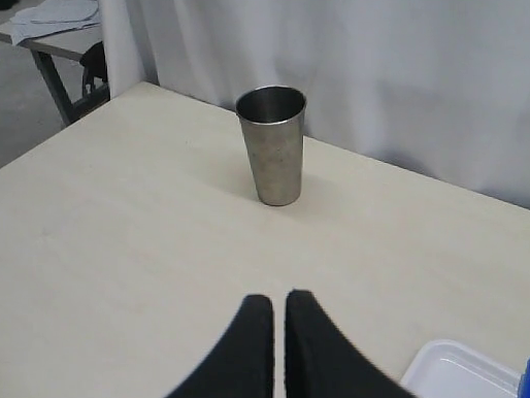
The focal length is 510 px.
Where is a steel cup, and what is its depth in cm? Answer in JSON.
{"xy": [273, 143], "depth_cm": 63.6}
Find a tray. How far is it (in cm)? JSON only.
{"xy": [456, 382], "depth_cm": 50.2}
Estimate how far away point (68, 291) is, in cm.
63.9
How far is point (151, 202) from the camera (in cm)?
74.8
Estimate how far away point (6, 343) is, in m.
0.59
